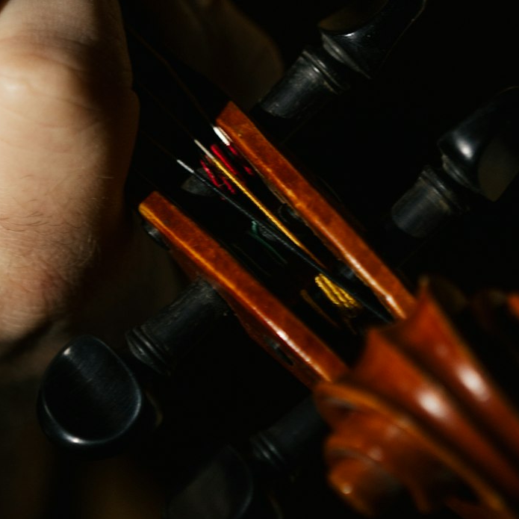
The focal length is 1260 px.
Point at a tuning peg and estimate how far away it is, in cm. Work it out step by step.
Pixel: (123, 380)
Edge pixels: (49, 438), (217, 295)
Size in pixels = √((217 − 49)² + (438 − 295)²) = 221 px
Actual size ≈ 4.2 cm
Distance = focal length × actual size / size in pixels = 1260 × 4.2 / 221 = 23.9 cm
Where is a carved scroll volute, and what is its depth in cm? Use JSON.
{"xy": [442, 434], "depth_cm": 19.9}
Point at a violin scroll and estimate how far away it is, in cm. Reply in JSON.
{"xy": [330, 311], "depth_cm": 25.9}
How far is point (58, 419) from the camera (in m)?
0.23
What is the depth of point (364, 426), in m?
0.21
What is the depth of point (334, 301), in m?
0.26
